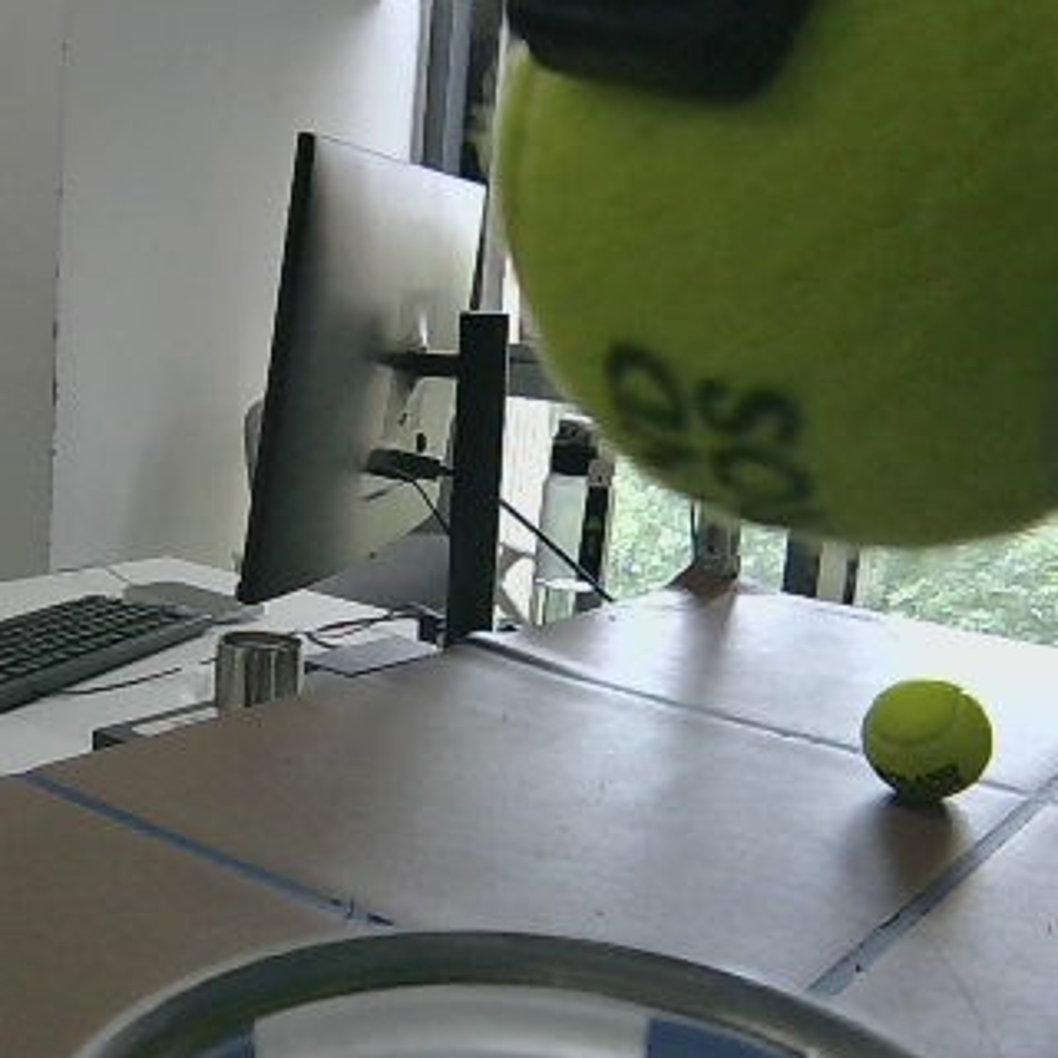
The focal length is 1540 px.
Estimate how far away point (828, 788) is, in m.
0.86
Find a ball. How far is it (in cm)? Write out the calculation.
Position in the image: (924, 725)
Edges: (887, 691), (970, 786)
Apparent size = √((970 - 887)² + (786 - 691)²) = 126 px
True size ≈ 6.5 cm
Depth = focal length × true size / apparent size = 1540 × 6.5 / 126 = 79.4 cm
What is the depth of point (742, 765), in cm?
88.6
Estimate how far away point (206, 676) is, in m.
1.36
